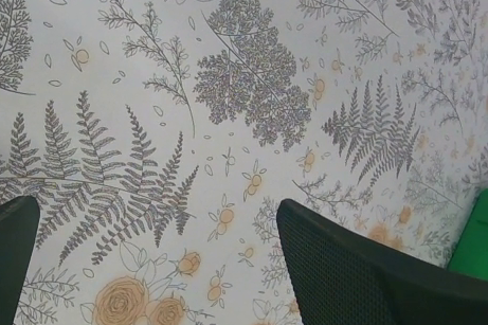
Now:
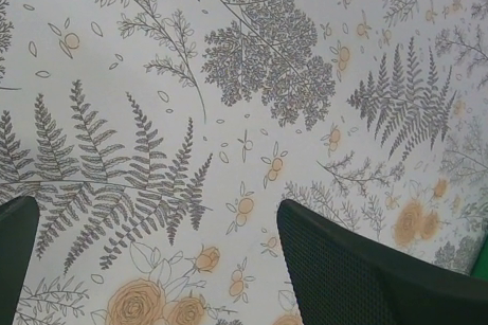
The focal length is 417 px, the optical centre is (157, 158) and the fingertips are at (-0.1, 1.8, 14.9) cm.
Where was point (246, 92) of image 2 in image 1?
[231, 113]
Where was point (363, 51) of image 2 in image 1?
[337, 84]
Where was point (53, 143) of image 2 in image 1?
[59, 145]
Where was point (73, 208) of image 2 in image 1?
[72, 205]
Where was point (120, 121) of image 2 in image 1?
[118, 129]
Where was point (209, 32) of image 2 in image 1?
[201, 57]
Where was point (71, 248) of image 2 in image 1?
[67, 242]
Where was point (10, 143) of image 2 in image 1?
[21, 141]
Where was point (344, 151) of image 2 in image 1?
[317, 173]
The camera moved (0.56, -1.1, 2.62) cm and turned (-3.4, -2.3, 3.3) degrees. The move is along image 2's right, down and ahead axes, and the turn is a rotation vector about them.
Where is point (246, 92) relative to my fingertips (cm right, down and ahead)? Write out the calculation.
Same point in image 1: (231, 113)
Lens distortion: small
With the camera's turn undone = (231, 113) rotated by (3.4, 2.3, -3.3) degrees = (246, 83)
Parallax in y = 83 - 92 = -9 px, too small to triangulate
Depth by eye ≈ 26.0 cm
Right of the camera = (x - centre x) * depth / focal length = (246 - 157) * 26.0 / 417 = 5.5 cm
Down from the camera = (y - centre y) * depth / focal length = (92 - 158) * 26.0 / 417 = -4.1 cm
Offset = (right, down, depth) - fingertips = (5.5, -4.1, 26.0) - (-0.1, 1.8, 14.9) = (5.6, -5.9, 11.1) cm
Is that point where the fingertips would close? no
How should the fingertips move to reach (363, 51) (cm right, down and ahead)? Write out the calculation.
Same point in image 1: (337, 84)
Lens distortion: small
With the camera's turn undone = (337, 84) rotated by (3.4, 2.3, -3.3) degrees = (354, 45)
Parallax in x = 354 - 363 = -9 px, too small to triangulate
Depth by eye ≈ 30.8 cm
Right of the camera ≈ 15.4 cm
Down from the camera ≈ -8.0 cm
Offset = (right, down, depth) - fingertips = (15.4, -8.0, 30.8) - (-0.1, 1.8, 14.9) = (15.5, -9.8, 15.9) cm
Is that point where the fingertips would close? no
